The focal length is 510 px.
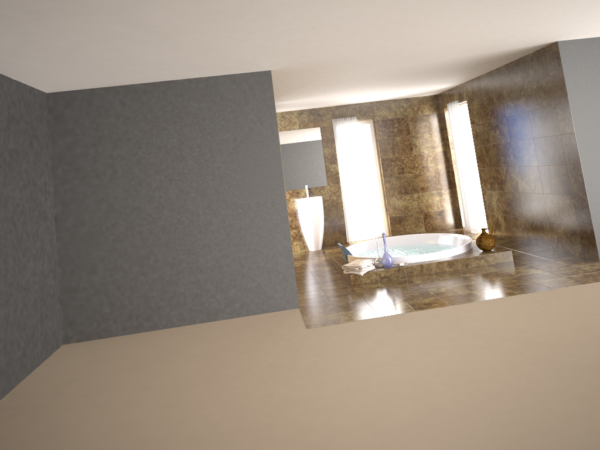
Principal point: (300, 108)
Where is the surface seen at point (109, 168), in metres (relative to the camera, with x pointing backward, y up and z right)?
(-5.19, -0.61, -1.96)

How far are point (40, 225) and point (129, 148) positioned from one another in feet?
3.52

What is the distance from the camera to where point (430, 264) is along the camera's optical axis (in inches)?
236

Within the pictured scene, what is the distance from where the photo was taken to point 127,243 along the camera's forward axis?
511cm

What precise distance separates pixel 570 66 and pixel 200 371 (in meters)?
5.02

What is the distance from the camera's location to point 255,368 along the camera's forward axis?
3.70 metres

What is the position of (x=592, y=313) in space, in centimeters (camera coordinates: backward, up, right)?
(-398, -161, 230)

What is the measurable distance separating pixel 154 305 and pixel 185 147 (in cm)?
160

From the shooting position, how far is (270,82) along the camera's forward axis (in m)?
5.48

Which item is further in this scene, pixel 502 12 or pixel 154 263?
pixel 154 263

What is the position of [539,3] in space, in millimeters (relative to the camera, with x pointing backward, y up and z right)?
(-4188, 866, 1985)

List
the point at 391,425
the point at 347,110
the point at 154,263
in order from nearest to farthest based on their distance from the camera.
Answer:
1. the point at 391,425
2. the point at 154,263
3. the point at 347,110

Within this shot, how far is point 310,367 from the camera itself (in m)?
3.60

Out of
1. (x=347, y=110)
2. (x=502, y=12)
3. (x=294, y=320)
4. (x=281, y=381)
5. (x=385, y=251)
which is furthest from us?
(x=347, y=110)

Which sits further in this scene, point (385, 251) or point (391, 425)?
point (385, 251)

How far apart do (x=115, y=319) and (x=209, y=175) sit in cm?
166

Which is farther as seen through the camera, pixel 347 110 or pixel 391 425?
pixel 347 110

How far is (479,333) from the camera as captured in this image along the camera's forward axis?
3.84 m

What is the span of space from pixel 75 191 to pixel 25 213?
0.71m

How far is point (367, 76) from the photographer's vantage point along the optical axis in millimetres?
6655

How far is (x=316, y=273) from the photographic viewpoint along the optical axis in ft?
22.4

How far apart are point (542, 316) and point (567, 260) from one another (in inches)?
81.9

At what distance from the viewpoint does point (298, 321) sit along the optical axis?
4.72 m
